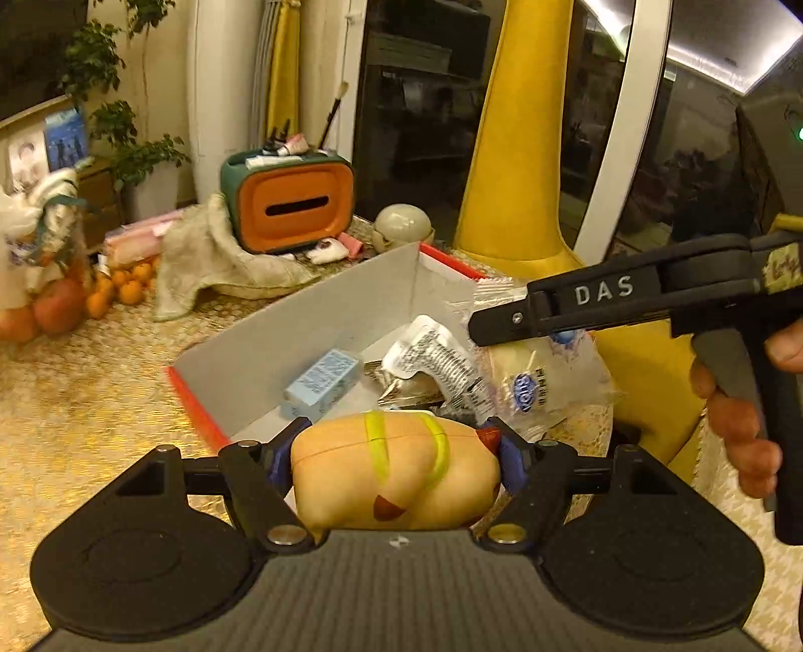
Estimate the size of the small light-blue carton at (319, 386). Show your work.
Physical size: about 8.1 cm
Edge pixels: (289, 417), (350, 356)
Apparent size = sqrt((350 - 289)^2 + (417 - 356)^2) = 86 px
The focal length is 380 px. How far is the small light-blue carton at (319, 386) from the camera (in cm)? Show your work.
Distance = focal length * physical size / apparent size = 380 * 8.1 / 86 = 35.8 cm
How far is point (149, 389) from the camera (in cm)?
33.2
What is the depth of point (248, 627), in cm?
3.7
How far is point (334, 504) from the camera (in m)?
0.09
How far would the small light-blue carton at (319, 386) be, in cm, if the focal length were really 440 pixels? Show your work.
Distance = focal length * physical size / apparent size = 440 * 8.1 / 86 = 41.4 cm
